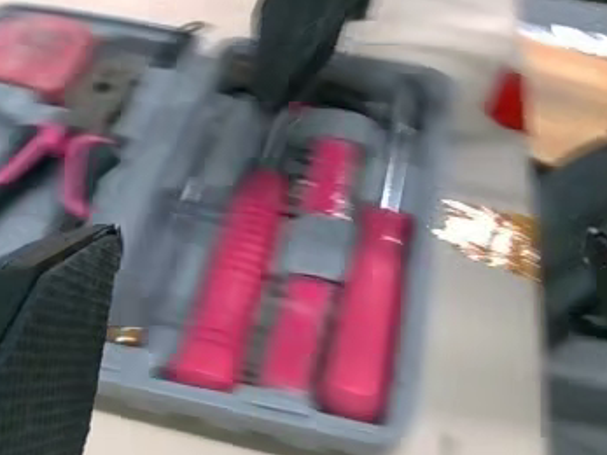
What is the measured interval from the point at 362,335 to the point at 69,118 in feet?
0.558

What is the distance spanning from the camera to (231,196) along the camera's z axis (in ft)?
0.944

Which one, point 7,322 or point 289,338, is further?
point 289,338

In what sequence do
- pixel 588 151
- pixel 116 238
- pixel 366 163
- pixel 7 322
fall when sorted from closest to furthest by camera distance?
pixel 7 322 < pixel 116 238 < pixel 366 163 < pixel 588 151

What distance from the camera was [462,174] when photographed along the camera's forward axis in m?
0.322

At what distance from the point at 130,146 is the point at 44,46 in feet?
0.284

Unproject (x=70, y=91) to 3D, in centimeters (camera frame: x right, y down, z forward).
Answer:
(-11.2, -6.6, 32.6)

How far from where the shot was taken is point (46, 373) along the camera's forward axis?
7.4cm

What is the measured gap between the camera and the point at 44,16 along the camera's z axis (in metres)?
0.359

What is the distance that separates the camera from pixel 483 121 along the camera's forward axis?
1.146 feet

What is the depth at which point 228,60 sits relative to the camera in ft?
1.132

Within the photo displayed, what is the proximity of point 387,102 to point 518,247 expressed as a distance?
0.315 ft

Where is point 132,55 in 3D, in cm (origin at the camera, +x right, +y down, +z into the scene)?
(-8.9, -9.1, 35.5)

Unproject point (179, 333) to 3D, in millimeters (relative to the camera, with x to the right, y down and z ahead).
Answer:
(-44, 38, 247)

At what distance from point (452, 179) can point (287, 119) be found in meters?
0.081

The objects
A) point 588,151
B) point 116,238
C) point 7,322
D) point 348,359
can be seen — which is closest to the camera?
point 7,322

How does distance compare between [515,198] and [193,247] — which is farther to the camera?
[515,198]

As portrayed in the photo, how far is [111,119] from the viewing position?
1.029 feet

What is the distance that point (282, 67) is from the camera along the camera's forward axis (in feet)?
0.863

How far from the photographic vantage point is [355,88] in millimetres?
336

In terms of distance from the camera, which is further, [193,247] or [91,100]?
[91,100]

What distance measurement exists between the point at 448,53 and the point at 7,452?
1.178 ft

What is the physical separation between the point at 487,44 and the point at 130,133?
0.216 metres
